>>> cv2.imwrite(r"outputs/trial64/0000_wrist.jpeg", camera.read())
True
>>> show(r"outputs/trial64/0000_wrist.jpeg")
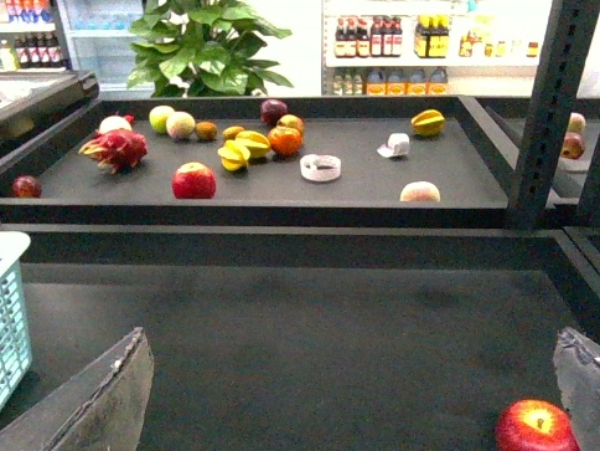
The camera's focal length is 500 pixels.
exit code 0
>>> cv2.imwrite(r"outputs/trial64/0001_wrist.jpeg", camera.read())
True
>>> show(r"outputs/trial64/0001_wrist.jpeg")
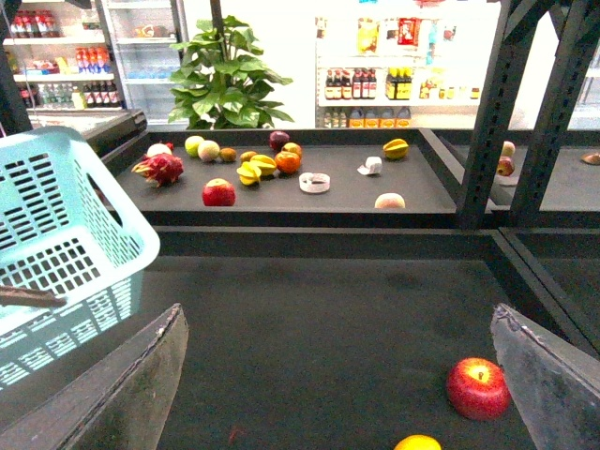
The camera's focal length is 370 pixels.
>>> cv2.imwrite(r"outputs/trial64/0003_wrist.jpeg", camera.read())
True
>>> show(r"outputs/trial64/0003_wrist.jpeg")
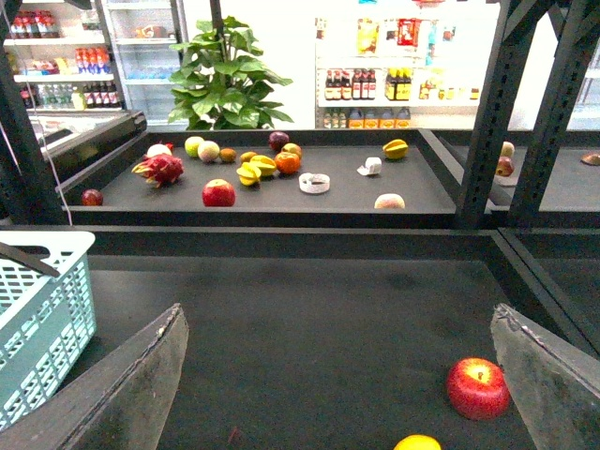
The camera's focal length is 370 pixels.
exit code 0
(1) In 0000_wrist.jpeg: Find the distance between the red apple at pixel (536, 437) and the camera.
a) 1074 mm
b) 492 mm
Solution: b
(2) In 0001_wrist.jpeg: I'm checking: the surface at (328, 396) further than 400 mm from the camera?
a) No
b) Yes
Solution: b
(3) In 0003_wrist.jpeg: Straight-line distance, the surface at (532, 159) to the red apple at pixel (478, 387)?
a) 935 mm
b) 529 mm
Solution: b
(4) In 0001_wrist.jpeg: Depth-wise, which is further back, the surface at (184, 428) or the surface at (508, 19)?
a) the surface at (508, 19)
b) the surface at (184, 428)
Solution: a
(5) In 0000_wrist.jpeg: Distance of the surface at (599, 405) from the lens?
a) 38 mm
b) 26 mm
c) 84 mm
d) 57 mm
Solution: c
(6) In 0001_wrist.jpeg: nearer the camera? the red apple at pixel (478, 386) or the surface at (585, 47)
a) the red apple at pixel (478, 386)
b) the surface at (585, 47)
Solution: a
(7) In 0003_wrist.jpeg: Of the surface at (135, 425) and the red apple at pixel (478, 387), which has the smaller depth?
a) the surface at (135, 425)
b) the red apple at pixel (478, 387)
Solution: a
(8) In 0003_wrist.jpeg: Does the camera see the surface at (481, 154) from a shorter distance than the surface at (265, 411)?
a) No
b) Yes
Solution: a
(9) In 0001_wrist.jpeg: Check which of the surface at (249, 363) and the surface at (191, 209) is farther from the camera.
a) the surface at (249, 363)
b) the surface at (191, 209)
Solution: b
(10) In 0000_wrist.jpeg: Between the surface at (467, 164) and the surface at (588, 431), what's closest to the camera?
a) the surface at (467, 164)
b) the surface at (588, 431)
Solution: b
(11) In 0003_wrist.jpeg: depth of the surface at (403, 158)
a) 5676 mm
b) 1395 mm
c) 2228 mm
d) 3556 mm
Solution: b
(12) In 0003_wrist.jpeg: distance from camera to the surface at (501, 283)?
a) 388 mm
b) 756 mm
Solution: b
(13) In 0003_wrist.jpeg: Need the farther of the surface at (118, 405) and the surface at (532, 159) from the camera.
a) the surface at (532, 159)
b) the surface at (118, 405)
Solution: a
